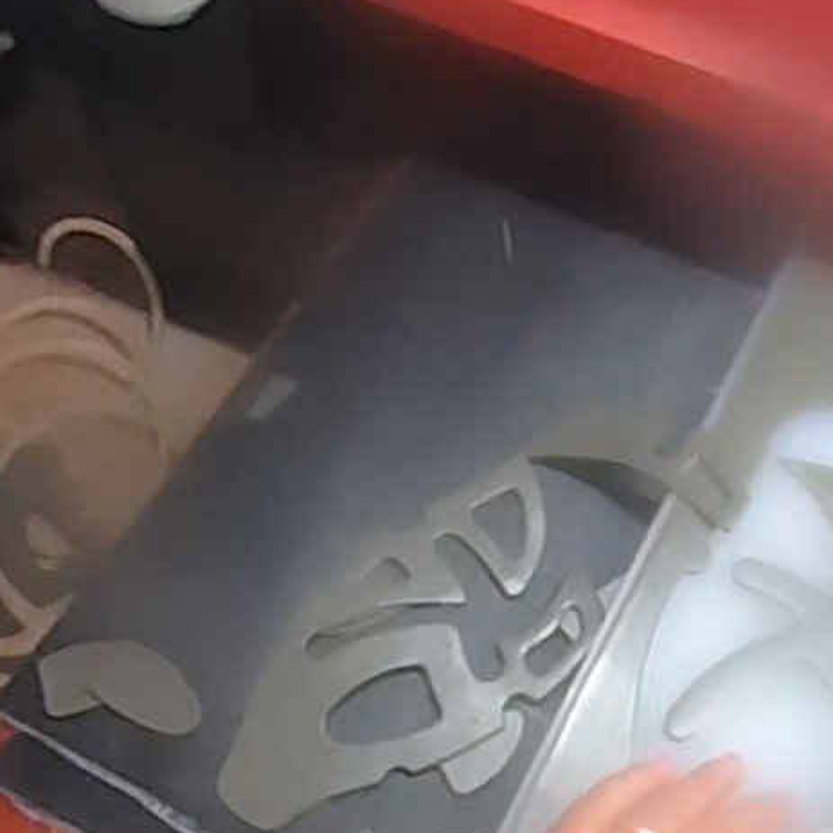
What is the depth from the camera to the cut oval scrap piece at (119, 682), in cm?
49.2
